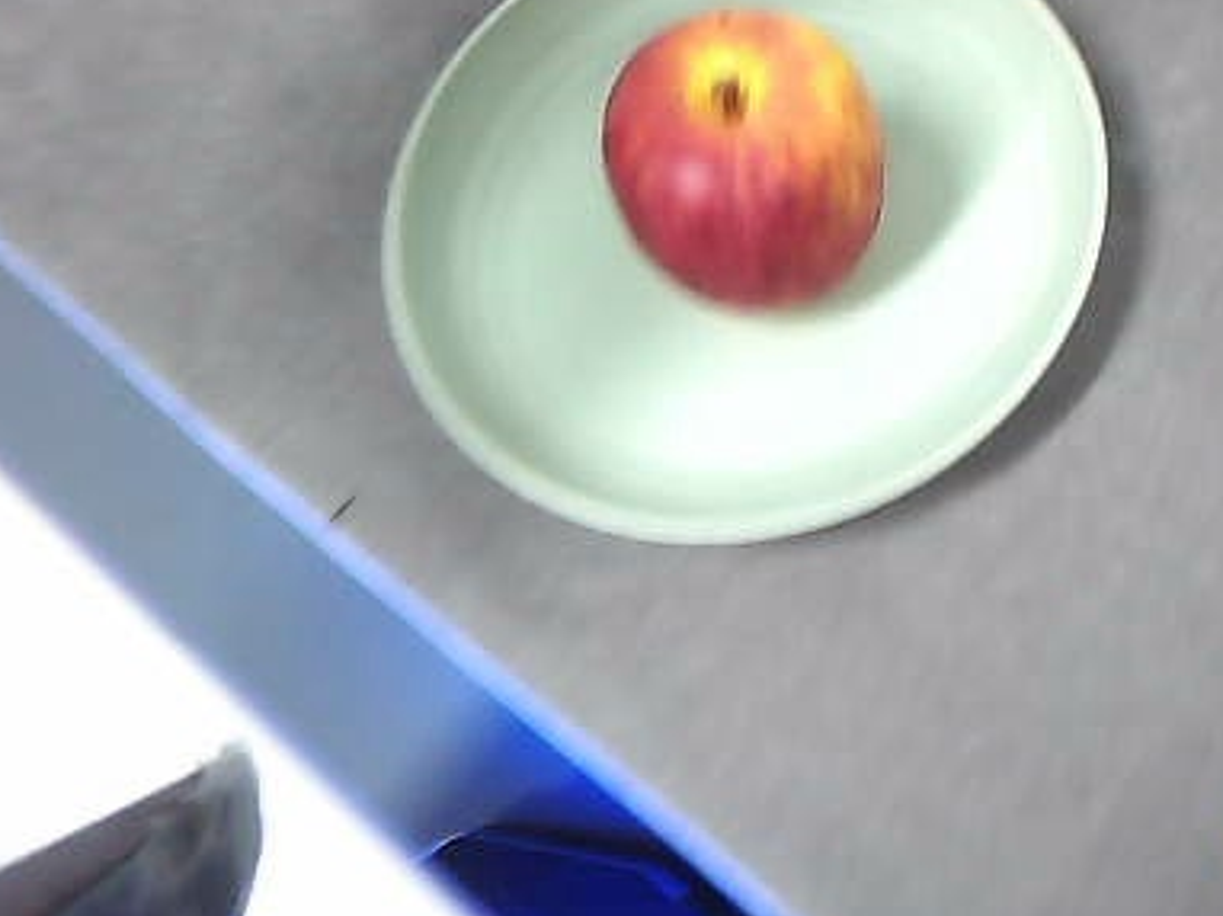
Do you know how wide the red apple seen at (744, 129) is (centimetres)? 6.9
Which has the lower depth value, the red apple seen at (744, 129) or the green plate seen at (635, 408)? red apple
